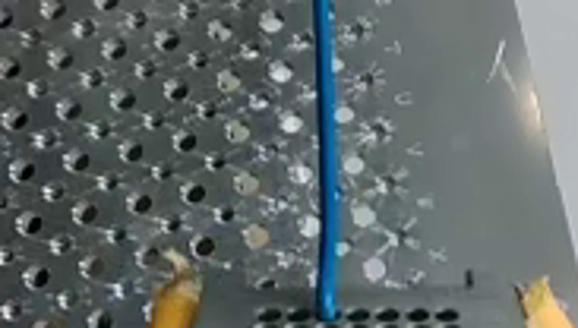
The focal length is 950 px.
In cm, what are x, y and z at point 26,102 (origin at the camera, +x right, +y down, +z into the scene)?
(-9.7, -2.3, 36.0)

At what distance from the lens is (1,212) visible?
1.154ft

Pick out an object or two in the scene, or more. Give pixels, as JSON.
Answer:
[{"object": "blue cable", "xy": [326, 67]}]

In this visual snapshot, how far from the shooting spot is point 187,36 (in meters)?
0.361

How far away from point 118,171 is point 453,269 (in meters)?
0.127

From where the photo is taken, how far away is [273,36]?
0.360 m

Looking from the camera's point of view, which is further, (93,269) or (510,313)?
(93,269)

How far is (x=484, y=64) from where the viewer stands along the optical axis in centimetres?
35.4

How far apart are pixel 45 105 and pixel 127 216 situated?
0.172 ft

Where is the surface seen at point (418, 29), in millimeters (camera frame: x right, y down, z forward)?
(49, -51, 358)

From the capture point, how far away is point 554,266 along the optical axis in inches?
13.29

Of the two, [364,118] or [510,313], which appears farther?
[364,118]

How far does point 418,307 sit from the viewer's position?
0.380ft

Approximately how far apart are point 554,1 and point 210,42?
0.133 meters

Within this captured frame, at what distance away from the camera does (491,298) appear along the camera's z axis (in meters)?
0.117

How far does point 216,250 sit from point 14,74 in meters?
0.104

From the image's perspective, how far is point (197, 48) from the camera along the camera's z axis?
0.360 metres
